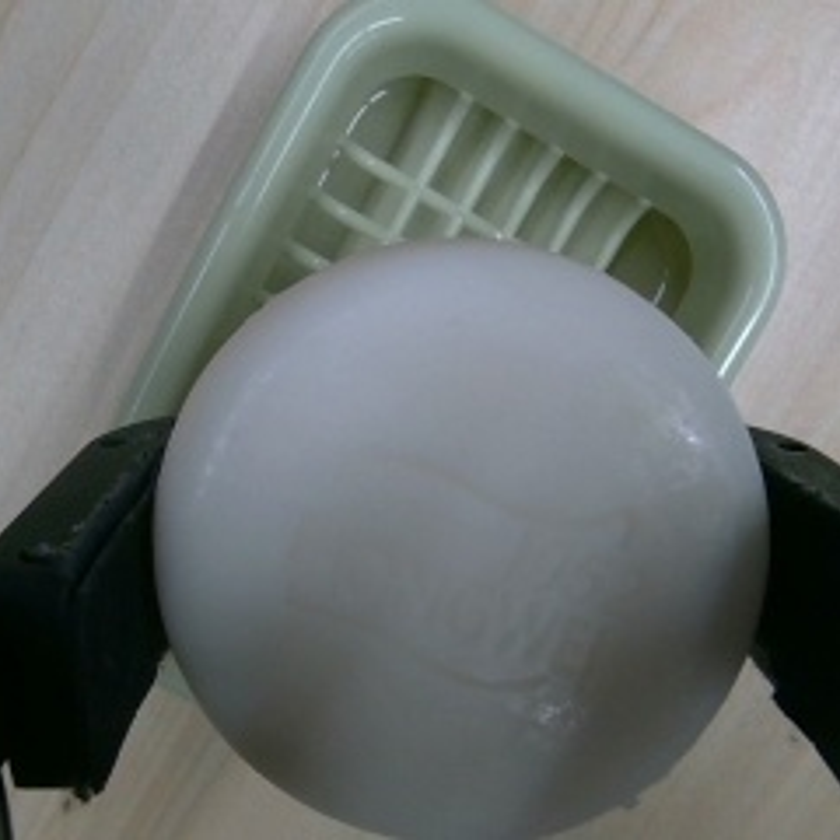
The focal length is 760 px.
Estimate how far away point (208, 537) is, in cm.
7.5
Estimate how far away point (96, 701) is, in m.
0.070
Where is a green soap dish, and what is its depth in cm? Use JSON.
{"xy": [449, 131], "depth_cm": 13.7}
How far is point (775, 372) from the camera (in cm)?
15.6
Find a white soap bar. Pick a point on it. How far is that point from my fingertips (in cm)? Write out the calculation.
Where the fingertips would meet: at (439, 470), depth: about 11.4 cm
White soap bar: at (460, 533), depth: about 7.2 cm
Forward = object depth - fingertip depth = 7.2 - 11.4 = -4.2 cm
Right of the fingertips: about -0.1 cm
Down from the fingertips: about 0.3 cm
Total distance = sqrt(forward^2 + right^2 + down^2) = sqrt((-4.2)^2 + (-0.1)^2 + 0.3^2) = 4.2 cm
